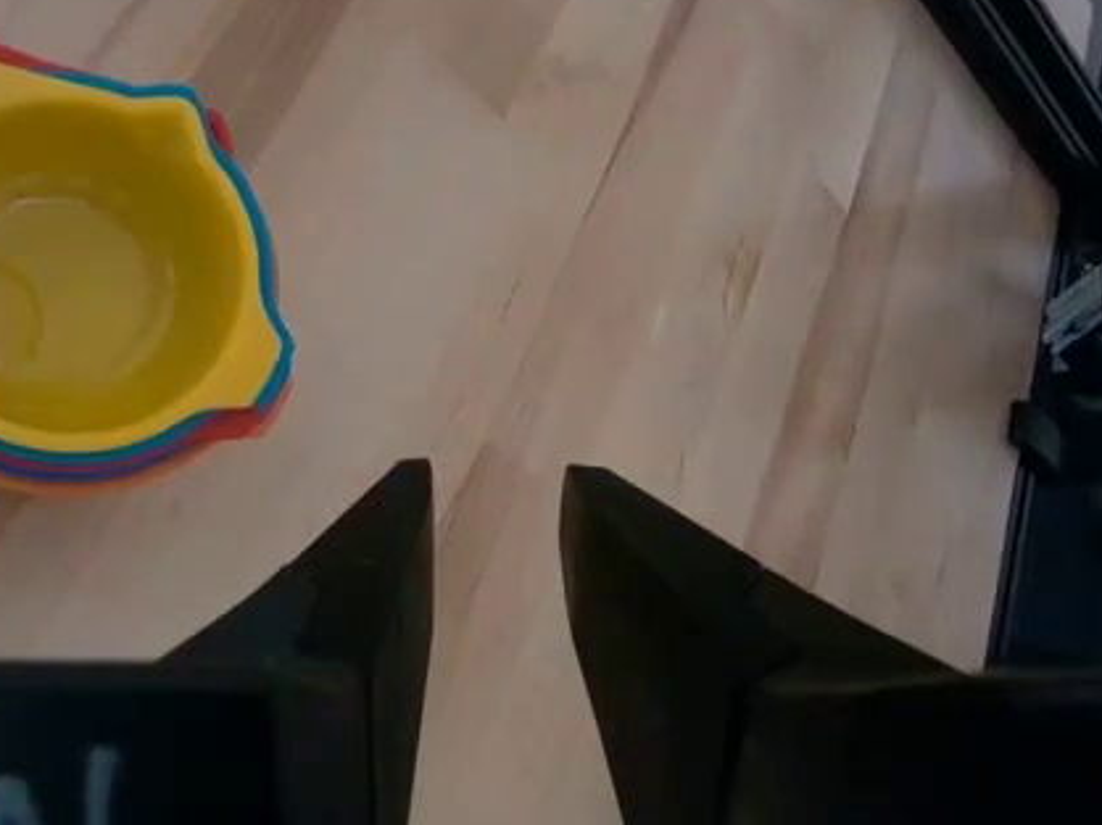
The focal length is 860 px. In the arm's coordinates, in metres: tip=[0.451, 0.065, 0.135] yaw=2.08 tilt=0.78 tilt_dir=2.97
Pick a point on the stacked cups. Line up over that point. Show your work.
Stacked cups: at (72, 285)
Where the gripper would land: (186, 534)
Offset right in the picture ≈ -0.042 m
Offset up in the picture ≈ 0.048 m
Picture right, in the arm's axes = (cos(yaw), sin(yaw)) = (cos(2.08), sin(2.08)) = (-0.487, 0.873)
Picture up, in the arm's axes = (-sin(yaw), cos(yaw)) = (-0.873, -0.487)
Move = offset right * picture right + offset up * picture up = -0.042 * (-0.487, 0.873) + 0.048 * (-0.873, -0.487) = (-0.021, -0.060) m
Goal = tip + move = (0.451, 0.065) + (-0.021, -0.060) = (0.430, 0.005) m
Length of the move = sqrt((-0.021)^2 + (-0.060)^2) = 0.064 m
Already lined up (within 0.02 m)? 0.064 >= 0.02, so no
